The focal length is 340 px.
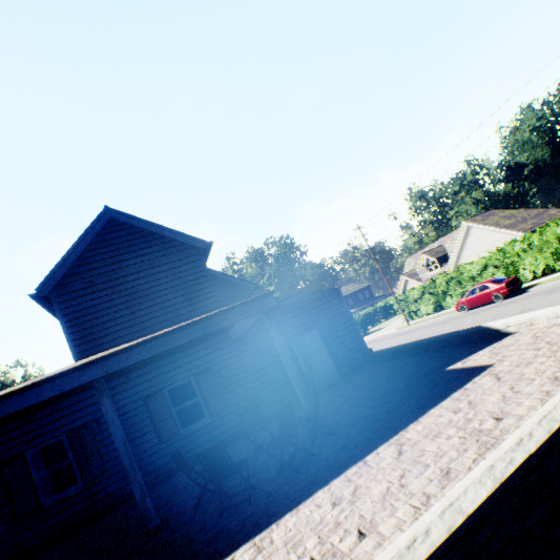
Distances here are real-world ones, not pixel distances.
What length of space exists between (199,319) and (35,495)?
7.59 m

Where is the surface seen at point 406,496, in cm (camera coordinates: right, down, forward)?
(144, 249, 369)

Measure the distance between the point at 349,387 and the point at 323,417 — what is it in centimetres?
250

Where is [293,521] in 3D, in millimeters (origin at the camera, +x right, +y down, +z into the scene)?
(177, 3213, 4269)

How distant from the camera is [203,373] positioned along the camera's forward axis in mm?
11850

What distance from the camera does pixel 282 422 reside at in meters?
6.09

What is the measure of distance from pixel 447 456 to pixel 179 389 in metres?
9.65

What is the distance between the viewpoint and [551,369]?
204 inches

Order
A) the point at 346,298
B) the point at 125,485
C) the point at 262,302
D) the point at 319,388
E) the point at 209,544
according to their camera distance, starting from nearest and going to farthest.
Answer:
1. the point at 209,544
2. the point at 262,302
3. the point at 125,485
4. the point at 319,388
5. the point at 346,298

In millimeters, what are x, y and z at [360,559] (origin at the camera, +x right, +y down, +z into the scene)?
(770, 2679, 3044)

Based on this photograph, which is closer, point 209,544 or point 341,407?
point 209,544

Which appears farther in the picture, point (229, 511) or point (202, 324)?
point (202, 324)

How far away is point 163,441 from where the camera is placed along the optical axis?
35.2 ft

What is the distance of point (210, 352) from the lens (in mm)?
12206

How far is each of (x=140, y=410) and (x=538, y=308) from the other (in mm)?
18283

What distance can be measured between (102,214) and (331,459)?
36.0 ft

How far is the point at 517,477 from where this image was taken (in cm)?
289

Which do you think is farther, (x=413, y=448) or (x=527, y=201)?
(x=527, y=201)

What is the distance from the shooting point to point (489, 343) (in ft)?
27.4

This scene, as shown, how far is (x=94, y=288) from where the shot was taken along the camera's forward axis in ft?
38.5

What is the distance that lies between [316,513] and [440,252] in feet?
152

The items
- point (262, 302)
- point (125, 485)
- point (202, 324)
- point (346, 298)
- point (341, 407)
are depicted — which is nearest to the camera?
point (202, 324)

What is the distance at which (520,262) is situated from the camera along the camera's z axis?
2524cm
